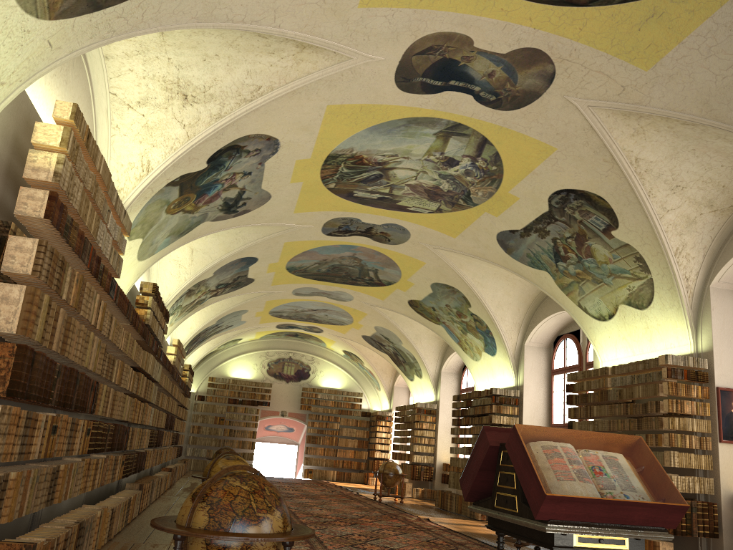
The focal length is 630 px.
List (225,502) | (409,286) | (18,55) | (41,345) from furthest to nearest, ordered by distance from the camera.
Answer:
1. (409,286)
2. (41,345)
3. (18,55)
4. (225,502)

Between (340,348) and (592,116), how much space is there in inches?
1021

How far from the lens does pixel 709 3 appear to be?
7.72 meters

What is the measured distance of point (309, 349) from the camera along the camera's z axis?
1423 inches

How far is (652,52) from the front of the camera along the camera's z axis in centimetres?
871

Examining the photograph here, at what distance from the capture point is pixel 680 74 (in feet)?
29.1

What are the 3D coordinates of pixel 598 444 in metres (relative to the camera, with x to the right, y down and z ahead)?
(2.02, 1.36, 5.53)

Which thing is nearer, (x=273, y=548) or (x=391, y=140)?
(x=273, y=548)

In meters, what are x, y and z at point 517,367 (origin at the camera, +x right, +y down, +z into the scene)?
(4.73, 2.50, 19.84)

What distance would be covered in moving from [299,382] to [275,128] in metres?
26.0

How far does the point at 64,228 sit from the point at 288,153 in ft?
20.0

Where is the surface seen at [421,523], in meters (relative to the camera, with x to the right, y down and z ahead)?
(1.39, 5.92, 15.96)

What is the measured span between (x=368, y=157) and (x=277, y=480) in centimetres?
2035

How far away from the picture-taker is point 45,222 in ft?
20.3

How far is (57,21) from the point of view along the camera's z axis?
5.80 m

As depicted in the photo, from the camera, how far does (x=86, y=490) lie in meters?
9.56

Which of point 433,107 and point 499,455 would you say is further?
point 433,107

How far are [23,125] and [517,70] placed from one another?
6.88 metres

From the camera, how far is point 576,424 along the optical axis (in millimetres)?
14359

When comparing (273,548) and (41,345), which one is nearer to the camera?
(273,548)

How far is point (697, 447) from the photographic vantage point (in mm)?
11329

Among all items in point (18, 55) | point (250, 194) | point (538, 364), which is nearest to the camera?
point (18, 55)

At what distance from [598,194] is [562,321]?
24.1 feet
